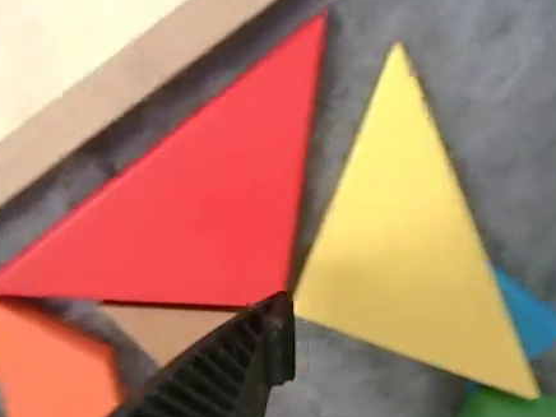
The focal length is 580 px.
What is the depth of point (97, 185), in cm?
13.4
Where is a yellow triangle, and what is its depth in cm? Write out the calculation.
Pixel: (397, 273)
Opposite edges: (297, 286), (472, 219)
Apparent size = sqrt((472 - 297)**2 + (286 - 219)**2) = 187 px
Real size ~ 4.6 cm
Depth = focal length * real size / apparent size = 580 * 4.6 / 187 = 14.3 cm
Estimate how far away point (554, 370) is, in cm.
17.1
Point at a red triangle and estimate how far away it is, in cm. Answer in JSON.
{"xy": [193, 226], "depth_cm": 13.1}
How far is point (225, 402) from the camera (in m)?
0.094
